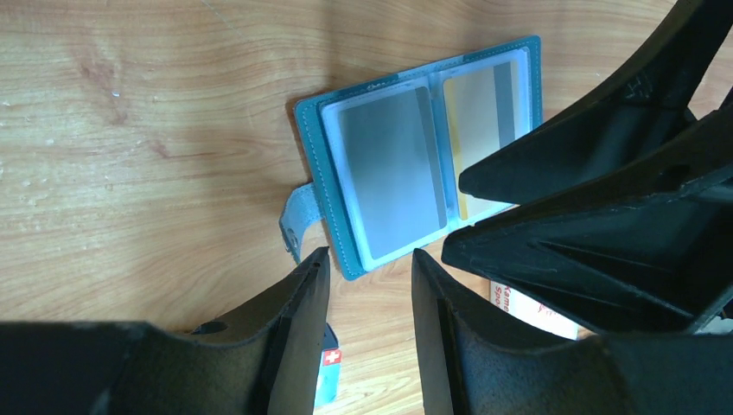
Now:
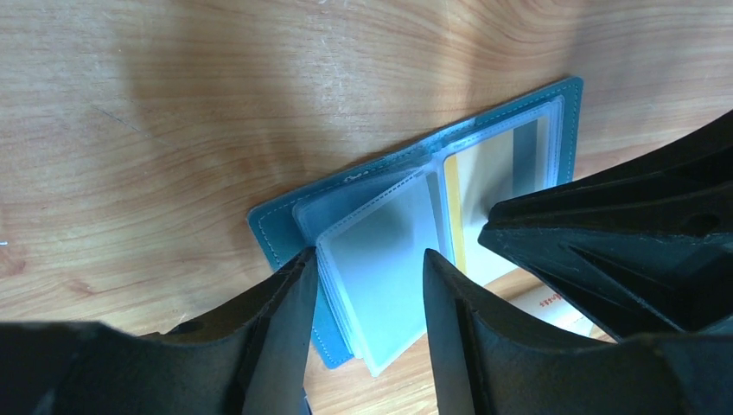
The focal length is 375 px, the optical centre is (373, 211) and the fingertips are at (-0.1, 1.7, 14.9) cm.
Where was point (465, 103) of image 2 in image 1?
[454, 44]
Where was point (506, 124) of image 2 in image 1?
[487, 62]
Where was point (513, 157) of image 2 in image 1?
[495, 95]
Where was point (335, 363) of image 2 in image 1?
[353, 275]
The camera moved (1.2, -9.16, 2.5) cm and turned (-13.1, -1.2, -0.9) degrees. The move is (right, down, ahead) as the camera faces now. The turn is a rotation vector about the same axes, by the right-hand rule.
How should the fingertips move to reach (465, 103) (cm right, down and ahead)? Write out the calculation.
In image 1: (454, 44)
Lens distortion: small
With the camera's turn undone = (454, 44) rotated by (13.1, 1.2, 0.9) degrees = (478, -72)
Disparity in y = -72 − 103 = -175 px
Pixels from centre = -72 − 211 = -283 px
Depth = (focal length × move down − pixels from centre × move ahead) / disparity = (375 × (-9.16) − (-283) × 2.5) / (-175) = (-3435 − (-707.5)) / (-175) = -2727.5 / (-175) = 15.6 cm
Right of the camera = (x − centre x) × depth / focal length = (465 − 373) × 15.6 / 375 = 3.8 cm
Down from the camera = (y − centre y) × depth / focal length = (103 − 211) × 15.6 / 375 = -4.5 cm
Offset = (right, down, depth) − fingertips = (3.8, -4.5, 15.6) − (-0.1, 1.7, 14.9) = (3.9, -6.2, 0.7) cm
Is that point where the fingertips would close? no
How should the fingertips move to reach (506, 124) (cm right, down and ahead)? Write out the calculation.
In image 1: (487, 62)
Lens distortion: small
With the camera's turn undone = (487, 62) rotated by (13.1, 1.2, 0.9) degrees = (515, -49)
Disparity in y = -49 − 124 = -173 px
Pixels from centre = -49 − 211 = -260 px
Depth = (focal length × move down − pixels from centre × move ahead) / disparity = (375 × (-9.16) − (-260) × 2.5) / (-173) = (-3435 − (-650)) / (-173) = -2785 / (-173) = 16.1 cm
Right of the camera = (x − centre x) × depth / focal length = (506 − 373) × 16.1 / 375 = 5.7 cm
Down from the camera = (y − centre y) × depth / focal length = (124 − 211) × 16.1 / 375 = -3.7 cm
Offset = (right, down, depth) − fingertips = (5.7, -3.7, 16.1) − (-0.1, 1.7, 14.9) = (5.8, -5.4, 1.2) cm
Is that point where the fingertips would close? no
